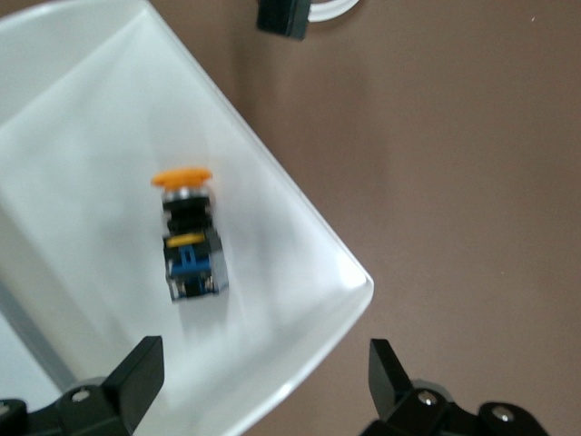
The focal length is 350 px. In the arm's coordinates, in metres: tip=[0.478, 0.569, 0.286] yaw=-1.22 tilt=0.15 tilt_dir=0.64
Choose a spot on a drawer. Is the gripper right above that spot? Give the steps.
Drawer: at (300, 228)
Where the gripper would land: (281, 308)
Error right in the picture ≈ 0.014 m
Error up in the picture ≈ 0.056 m
Picture right, in the arm's axes = (cos(yaw), sin(yaw)) = (cos(-1.22), sin(-1.22)) = (0.344, -0.939)
Picture up, in the arm's axes = (-sin(yaw), cos(yaw)) = (0.939, 0.344)
Move = error right · picture right + error up · picture up = 0.014 · (0.344, -0.939) + 0.056 · (0.939, 0.344) = (0.057, 0.006) m
Goal = tip + move = (0.478, 0.569) + (0.057, 0.006) = (0.535, 0.575) m
Length of the move = √(0.057² + 0.006²) = 0.057 m
Lined up (within 0.02 m)? 0.057 ≥ 0.02, so no
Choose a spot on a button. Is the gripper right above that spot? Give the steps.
Button: at (189, 238)
Where the gripper would land: (281, 308)
Error right in the picture ≈ -0.052 m
Error up in the picture ≈ 0.051 m
Picture right, in the arm's axes = (cos(yaw), sin(yaw)) = (cos(-1.22), sin(-1.22)) = (0.344, -0.939)
Picture up, in the arm's axes = (-sin(yaw), cos(yaw)) = (0.939, 0.344)
Move = error right · picture right + error up · picture up = -0.052 · (0.344, -0.939) + 0.051 · (0.939, 0.344) = (0.030, 0.066) m
Goal = tip + move = (0.478, 0.569) + (0.030, 0.066) = (0.508, 0.635) m
Length of the move = √(0.030² + 0.066²) = 0.072 m
Lined up (within 0.02 m)? 0.072 ≥ 0.02, so no
